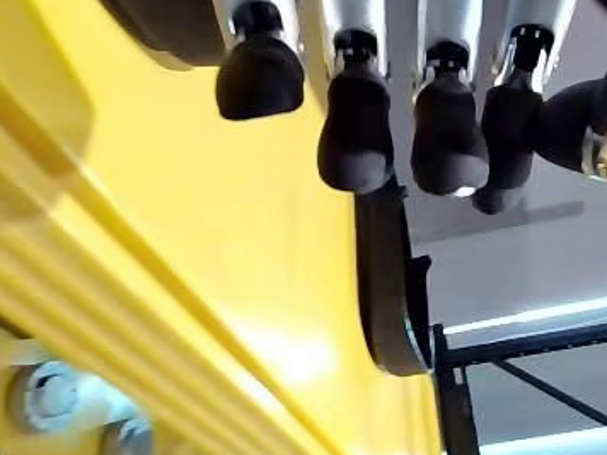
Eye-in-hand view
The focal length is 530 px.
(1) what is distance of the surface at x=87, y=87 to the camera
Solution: 16.0 centimeters
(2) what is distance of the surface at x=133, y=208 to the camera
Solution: 17.8 centimeters
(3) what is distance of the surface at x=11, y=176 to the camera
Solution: 14.3 centimeters
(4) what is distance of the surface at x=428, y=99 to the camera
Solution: 11.5 centimeters
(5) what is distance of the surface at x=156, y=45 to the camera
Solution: 18.2 centimeters
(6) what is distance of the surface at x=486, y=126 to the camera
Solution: 12.2 centimeters
